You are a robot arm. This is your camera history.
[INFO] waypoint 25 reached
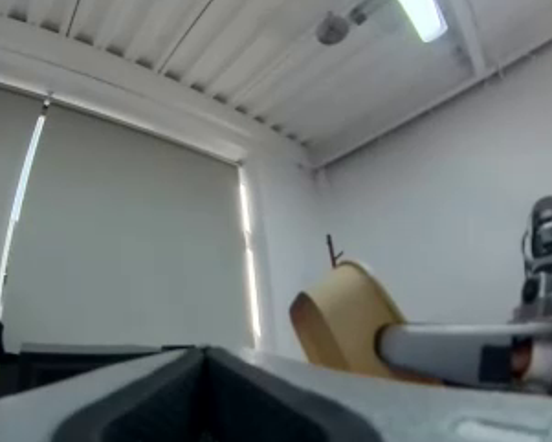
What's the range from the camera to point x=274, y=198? 2.48m
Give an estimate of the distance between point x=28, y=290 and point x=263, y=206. 1.80m
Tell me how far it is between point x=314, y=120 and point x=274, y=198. 0.90m
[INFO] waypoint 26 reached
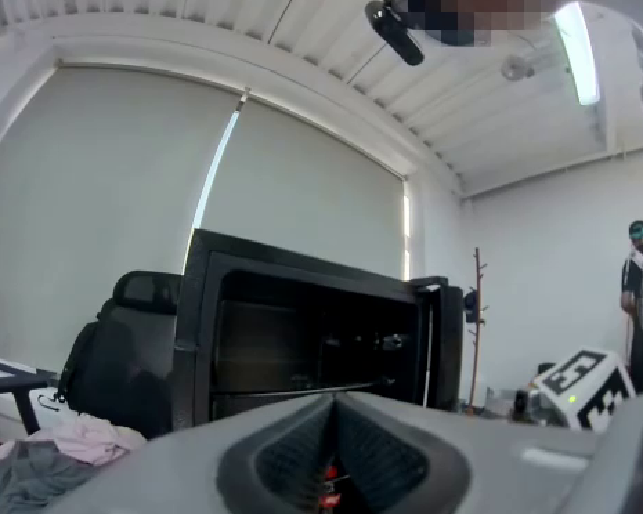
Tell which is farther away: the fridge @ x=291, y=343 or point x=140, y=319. Point x=140, y=319
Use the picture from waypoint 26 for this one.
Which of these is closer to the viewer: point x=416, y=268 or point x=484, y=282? Point x=416, y=268
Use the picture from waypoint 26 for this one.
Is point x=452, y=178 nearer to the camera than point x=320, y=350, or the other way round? Point x=320, y=350
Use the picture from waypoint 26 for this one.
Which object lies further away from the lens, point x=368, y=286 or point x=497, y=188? Point x=497, y=188
